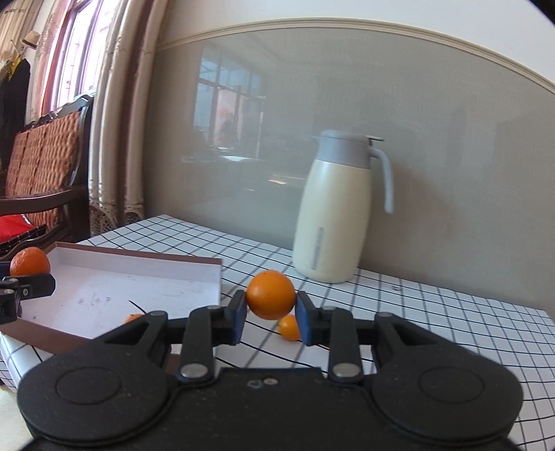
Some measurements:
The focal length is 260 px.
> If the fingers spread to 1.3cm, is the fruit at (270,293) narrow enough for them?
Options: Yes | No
No
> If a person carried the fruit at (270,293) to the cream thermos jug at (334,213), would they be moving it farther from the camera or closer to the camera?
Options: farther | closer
farther
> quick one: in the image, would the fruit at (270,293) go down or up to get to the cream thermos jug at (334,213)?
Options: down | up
up
